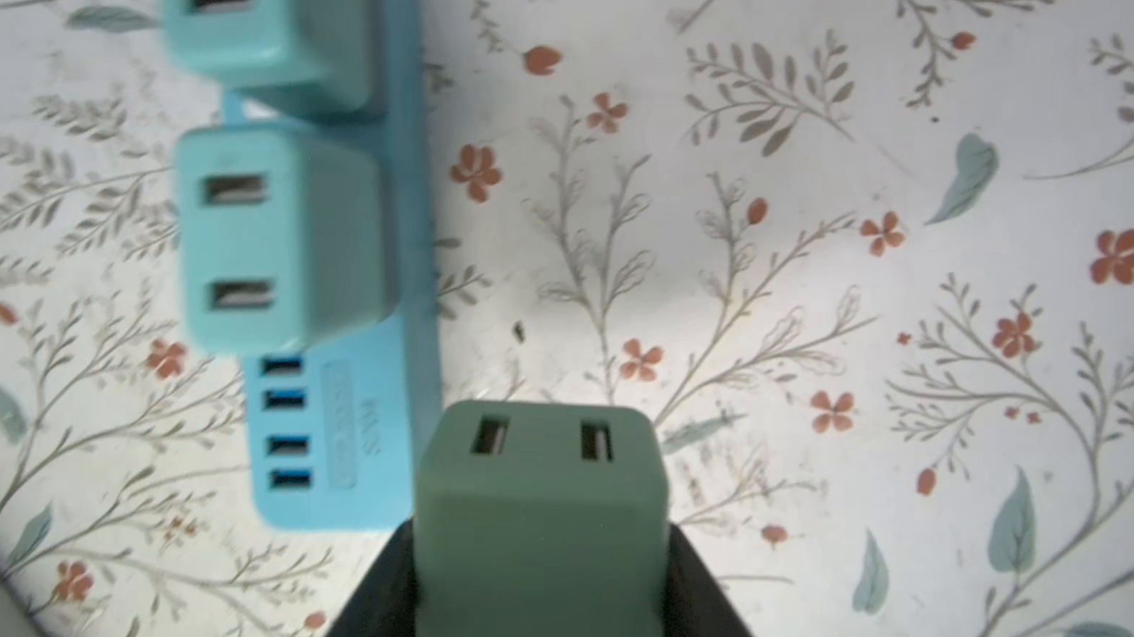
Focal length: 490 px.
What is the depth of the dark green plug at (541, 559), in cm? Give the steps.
Physical size ≈ 3.9 cm
Opposite edges: (414, 559), (667, 559)
Size in pixels = 667 − 414 = 253 px
Distance = focal length × physical size / size in pixels = 490 × 3.9 / 253 = 7.6 cm
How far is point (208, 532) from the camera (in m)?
0.177
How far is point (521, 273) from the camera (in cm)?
16.2
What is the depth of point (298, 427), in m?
0.139
